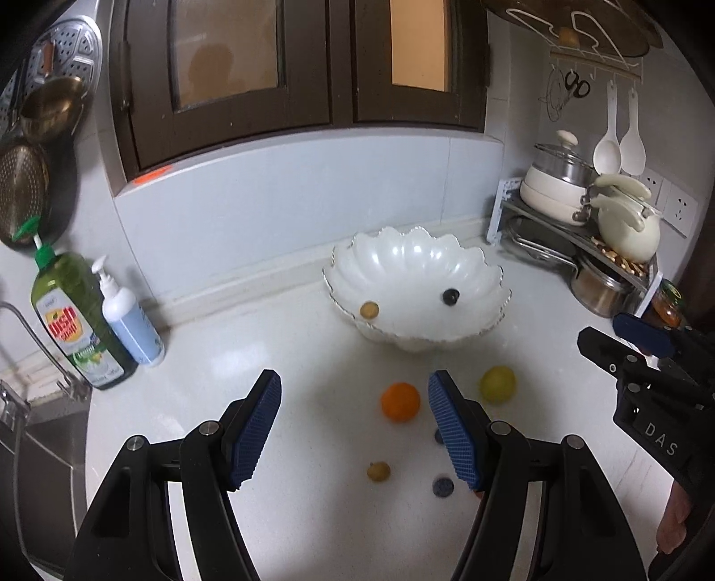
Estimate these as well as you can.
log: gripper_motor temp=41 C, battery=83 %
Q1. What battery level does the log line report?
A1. The log line reports a battery level of 83 %.

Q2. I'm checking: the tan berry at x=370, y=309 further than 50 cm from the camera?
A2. No

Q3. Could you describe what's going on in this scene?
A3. This is a kitchen counter seen from above a gripper, with a white scalloped bowl near the wall and several small round items, some fruit-like, in and in front of it. Bottles stand by a sink on the left, and cookware sits on a small rack on the right. Dark-framed cabinets hang above the tiled wall.

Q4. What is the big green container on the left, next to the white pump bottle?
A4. It is a bottle of dish soap.

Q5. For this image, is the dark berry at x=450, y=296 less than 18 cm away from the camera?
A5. No

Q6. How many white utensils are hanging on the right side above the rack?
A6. Two white utensils are hanging there.

